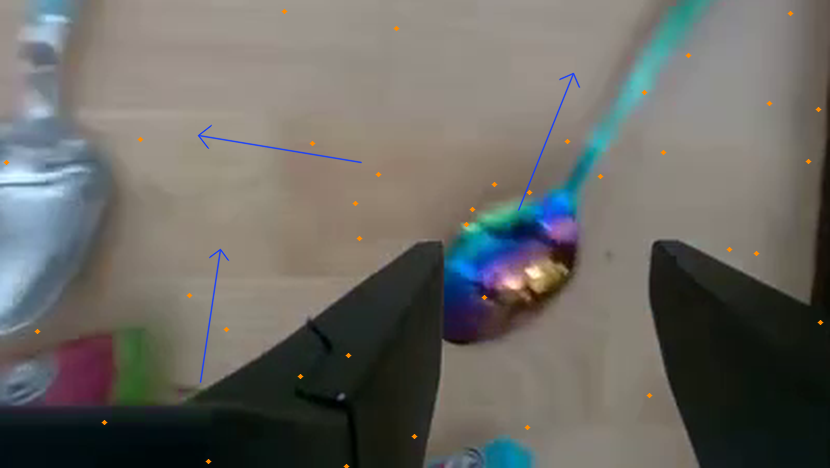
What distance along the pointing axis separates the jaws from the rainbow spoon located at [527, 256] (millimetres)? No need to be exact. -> 79mm
